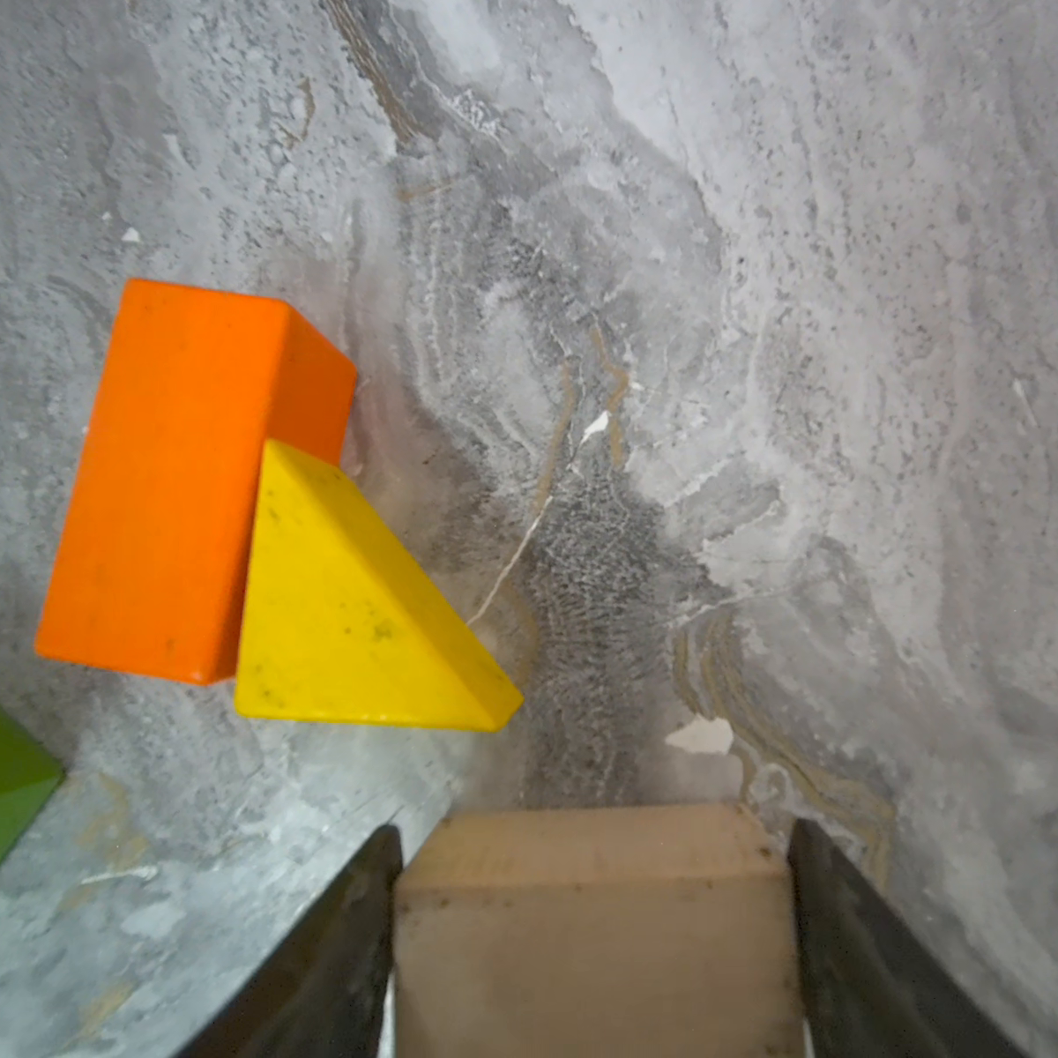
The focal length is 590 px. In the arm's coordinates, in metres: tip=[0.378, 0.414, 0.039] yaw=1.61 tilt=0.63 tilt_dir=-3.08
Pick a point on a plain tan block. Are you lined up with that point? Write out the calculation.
Plain tan block: at (592, 923)
Spot straight below the gripper: (603, 859)
Gap right in the image ≈ -0.001 m
Gap up in the image ≈ -0.001 m
Image right, in the arm's axes = (cos(yaw), sin(yaw)) = (cos(1.61), sin(1.61)) = (-0.039, 0.999)
Image up, in the arm's axes = (-sin(yaw), cos(yaw)) = (-0.999, -0.039)
Move = gap right × image right + gap up × image up = -0.001 × (-0.039, 0.999) + (-0.001) × (-0.999, -0.039) = (0.001, -0.001) m
New position = tip + move = (0.378, 0.414) + (0.001, -0.001) = (0.379, 0.413) m
Length of the move = √(0.001² + (-0.001)²) = 0.001 m
Lined up (within 0.02 m)? 0.001 < 0.02, so yes
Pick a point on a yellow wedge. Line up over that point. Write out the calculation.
Yellow wedge: at (345, 606)
Spot straight below the gripper: (603, 859)
Gap right in the image ≈ -0.041 m
Gap up in the image ≈ 0.038 m
Image right, in the arm's axes = (cos(yaw), sin(yaw)) = (cos(1.61), sin(1.61)) = (-0.039, 0.999)
Image up, in the arm's axes = (-sin(yaw), cos(yaw)) = (-0.999, -0.039)
Move = gap right × image right + gap up × image up = -0.041 × (-0.039, 0.999) + 0.038 × (-0.999, -0.039) = (-0.036, -0.042) m
New position = tip + move = (0.378, 0.414) + (-0.036, -0.042) = (0.342, 0.372) m
Length of the move = √((-0.036)² + (-0.042)²) = 0.055 m
Lined up before the move (within 0.02 m)? 0.055 ≥ 0.02, so no
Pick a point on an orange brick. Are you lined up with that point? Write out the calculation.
Orange brick: at (173, 487)
Spot straight below the gripper: (603, 859)
Gap right in the image ≈ -0.069 m
Gap up in the image ≈ 0.055 m
Image right, in the arm's axes = (cos(yaw), sin(yaw)) = (cos(1.61), sin(1.61)) = (-0.039, 0.999)
Image up, in the arm's axes = (-sin(yaw), cos(yaw)) = (-0.999, -0.039)
Move = gap right × image right + gap up × image up = -0.069 × (-0.039, 0.999) + 0.055 × (-0.999, -0.039) = (-0.052, -0.071) m
New position = tip + move = (0.378, 0.414) + (-0.052, -0.071) = (0.326, 0.343) m
Length of the move = √((-0.052)² + (-0.071)²) = 0.088 m
Lined up (within 0.02 m)? 0.088 ≥ 0.02, so no
